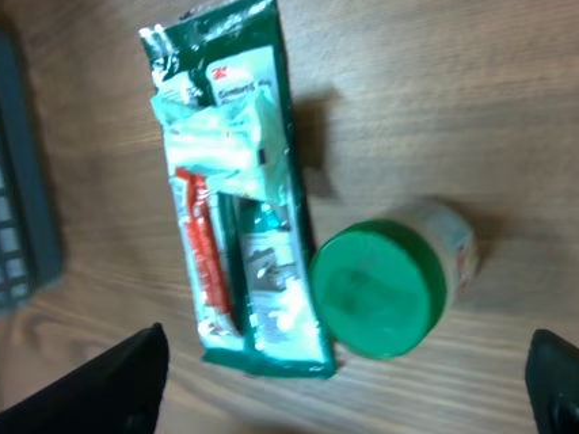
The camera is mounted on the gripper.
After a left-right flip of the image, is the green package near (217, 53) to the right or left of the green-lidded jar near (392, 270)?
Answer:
right
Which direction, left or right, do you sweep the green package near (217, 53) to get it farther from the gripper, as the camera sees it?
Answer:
left
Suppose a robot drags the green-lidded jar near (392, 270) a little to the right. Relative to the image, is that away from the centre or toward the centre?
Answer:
away from the centre
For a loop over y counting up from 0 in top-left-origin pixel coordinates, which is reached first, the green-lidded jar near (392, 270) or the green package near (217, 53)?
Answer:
the green package
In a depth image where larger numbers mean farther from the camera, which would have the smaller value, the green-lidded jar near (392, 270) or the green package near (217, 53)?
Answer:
the green-lidded jar
